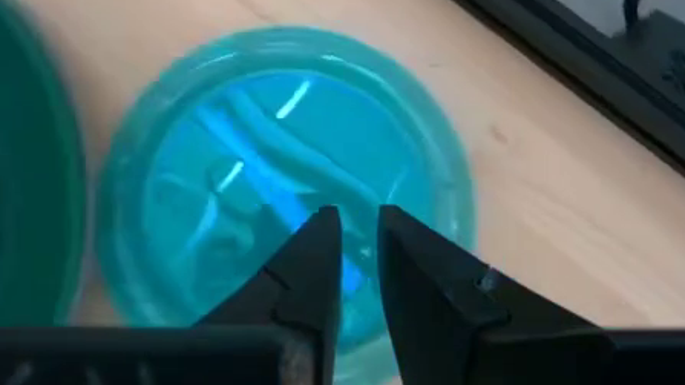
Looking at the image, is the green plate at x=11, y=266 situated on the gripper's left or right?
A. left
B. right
A
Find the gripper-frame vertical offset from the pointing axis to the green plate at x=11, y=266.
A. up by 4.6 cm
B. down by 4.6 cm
B
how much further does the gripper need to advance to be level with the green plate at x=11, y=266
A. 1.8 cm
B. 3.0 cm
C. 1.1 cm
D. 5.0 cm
D
